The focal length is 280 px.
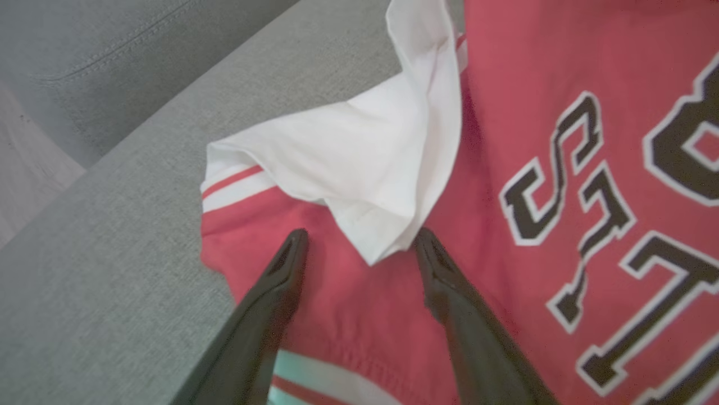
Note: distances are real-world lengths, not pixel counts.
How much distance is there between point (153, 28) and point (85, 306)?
0.910 feet

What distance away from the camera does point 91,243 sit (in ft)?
0.462

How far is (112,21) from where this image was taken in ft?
0.815

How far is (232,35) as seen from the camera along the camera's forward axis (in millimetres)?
306

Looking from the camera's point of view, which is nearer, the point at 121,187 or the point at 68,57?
the point at 121,187

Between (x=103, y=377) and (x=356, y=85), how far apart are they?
0.194 m

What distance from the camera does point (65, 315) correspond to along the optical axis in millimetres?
125

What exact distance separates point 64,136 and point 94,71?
0.088 m

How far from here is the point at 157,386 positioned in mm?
110

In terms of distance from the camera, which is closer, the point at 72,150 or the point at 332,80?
the point at 332,80

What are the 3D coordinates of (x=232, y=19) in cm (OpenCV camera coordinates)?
(-14.4, -22.1, 29.9)

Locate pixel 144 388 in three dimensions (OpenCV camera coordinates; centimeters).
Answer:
(-9.1, 7.3, 11.0)

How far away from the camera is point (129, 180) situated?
0.517 ft

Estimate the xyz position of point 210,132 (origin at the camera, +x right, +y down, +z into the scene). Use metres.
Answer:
(-0.091, -0.051, 0.164)

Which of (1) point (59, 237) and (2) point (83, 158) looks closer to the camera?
(1) point (59, 237)

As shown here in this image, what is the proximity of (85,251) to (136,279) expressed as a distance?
41 mm

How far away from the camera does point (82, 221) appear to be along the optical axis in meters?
0.149

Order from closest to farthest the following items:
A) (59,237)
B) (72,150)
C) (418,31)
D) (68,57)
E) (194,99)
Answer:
(418,31), (59,237), (194,99), (68,57), (72,150)

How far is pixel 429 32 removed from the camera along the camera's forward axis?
120mm

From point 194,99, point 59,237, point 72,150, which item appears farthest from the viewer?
point 72,150

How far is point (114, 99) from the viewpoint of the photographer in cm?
26.3

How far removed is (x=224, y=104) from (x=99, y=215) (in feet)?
0.317

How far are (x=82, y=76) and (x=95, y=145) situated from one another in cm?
7.1
